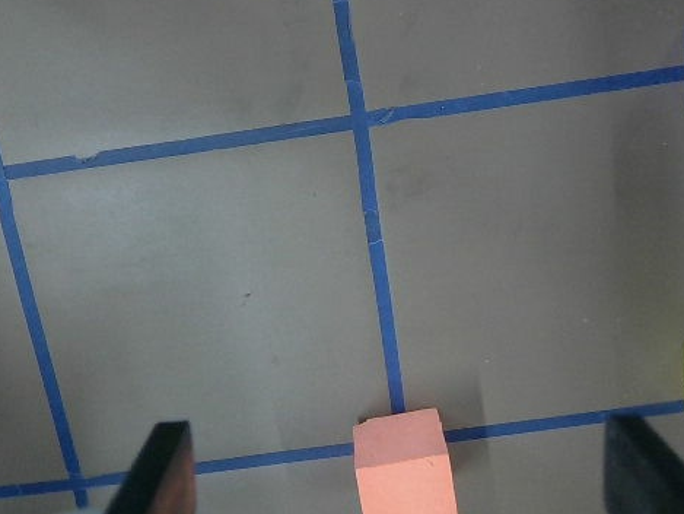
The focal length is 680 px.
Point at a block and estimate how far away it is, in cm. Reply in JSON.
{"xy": [401, 451], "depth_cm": 44.3}
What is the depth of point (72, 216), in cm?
46.0
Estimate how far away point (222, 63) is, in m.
0.437
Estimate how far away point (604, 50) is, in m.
0.434
